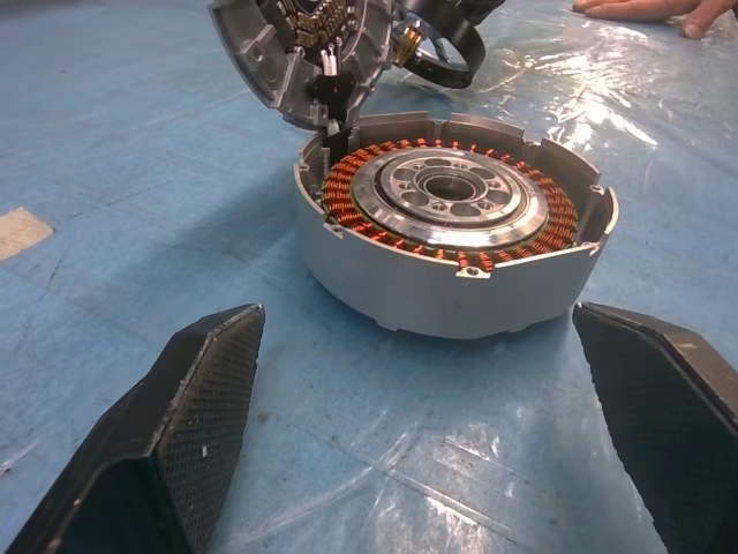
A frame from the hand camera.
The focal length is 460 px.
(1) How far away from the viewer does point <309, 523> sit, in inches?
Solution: 3.6 inches.
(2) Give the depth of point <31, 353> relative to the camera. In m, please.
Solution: 0.118 metres.
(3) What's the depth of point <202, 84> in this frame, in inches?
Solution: 10.9 inches.
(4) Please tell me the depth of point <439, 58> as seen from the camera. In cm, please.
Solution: 27.7 centimetres.
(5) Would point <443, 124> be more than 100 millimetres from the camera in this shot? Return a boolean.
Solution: True
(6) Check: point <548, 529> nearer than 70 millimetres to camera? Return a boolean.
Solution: False
